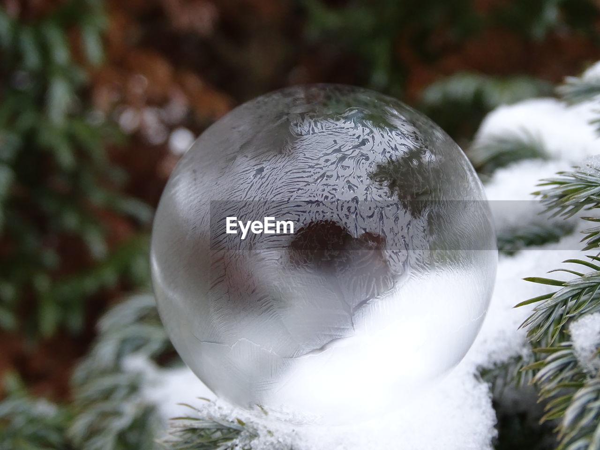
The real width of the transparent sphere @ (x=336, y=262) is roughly 3 inches.
